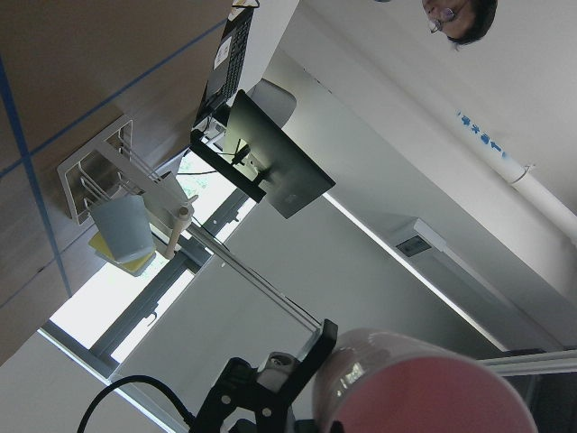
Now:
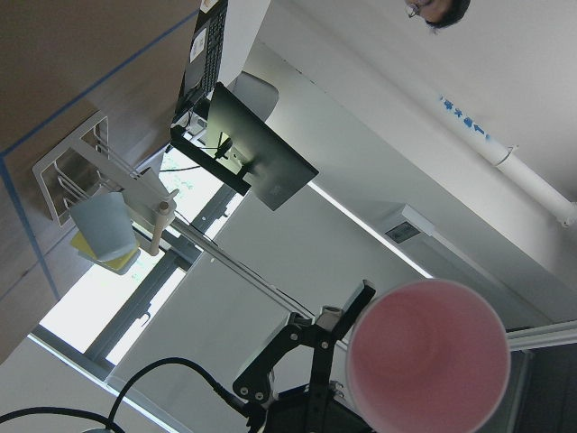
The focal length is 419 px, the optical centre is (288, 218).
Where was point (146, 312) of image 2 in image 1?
[153, 312]
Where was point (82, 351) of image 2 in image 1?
[88, 347]
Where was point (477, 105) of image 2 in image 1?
[495, 122]
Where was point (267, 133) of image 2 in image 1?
[285, 142]
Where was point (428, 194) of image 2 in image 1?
[441, 209]
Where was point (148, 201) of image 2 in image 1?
[167, 206]
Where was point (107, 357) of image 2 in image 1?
[112, 355]
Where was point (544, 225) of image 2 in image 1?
[557, 246]
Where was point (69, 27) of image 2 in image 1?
[104, 33]
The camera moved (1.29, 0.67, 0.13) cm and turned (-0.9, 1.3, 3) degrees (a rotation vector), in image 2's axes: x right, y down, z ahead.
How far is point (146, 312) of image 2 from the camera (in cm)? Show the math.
Match in image 1: (153, 312)
Lens distortion: small
Without the rotation = (153, 312) rotated by (0.9, -1.3, -3) degrees = (148, 313)
Shift in x = 148 - 146 = 2 px, too small to triangulate
Depth by eye ≈ 253.9 cm
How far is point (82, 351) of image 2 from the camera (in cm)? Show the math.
Match in image 1: (88, 347)
Lens distortion: small
Without the rotation = (88, 347) rotated by (0.9, -1.3, -3) degrees = (84, 352)
Shift in x = 84 - 82 = 2 px, too small to triangulate
Depth by eye ≈ 236.1 cm
